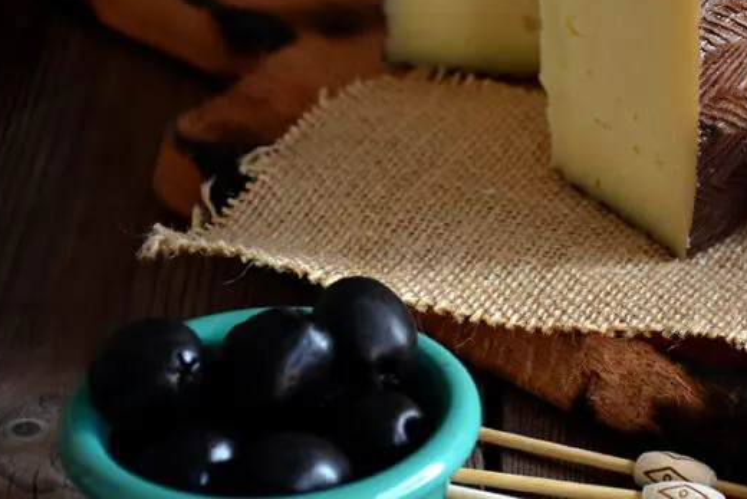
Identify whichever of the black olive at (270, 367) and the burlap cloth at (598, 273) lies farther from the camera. burlap cloth
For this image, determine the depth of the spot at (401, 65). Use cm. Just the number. 74.6
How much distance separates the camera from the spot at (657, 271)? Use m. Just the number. 0.647
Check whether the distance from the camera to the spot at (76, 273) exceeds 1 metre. No
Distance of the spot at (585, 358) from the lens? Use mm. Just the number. 614
